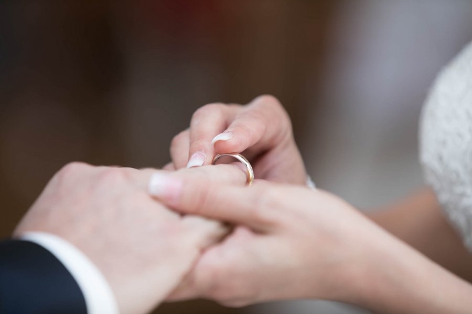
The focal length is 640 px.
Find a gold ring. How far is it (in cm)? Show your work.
Location: (242, 161)
Opposite edges: (218, 154), (253, 174)
Apparent size = √((253 - 218)² + (174 - 154)²) = 40 px
True size ≈ 2.1 cm
Depth = focal length × true size / apparent size = 640 × 2.1 / 40 = 33.6 cm
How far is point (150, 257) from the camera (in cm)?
27.4
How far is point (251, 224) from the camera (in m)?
0.280
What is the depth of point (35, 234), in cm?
27.2
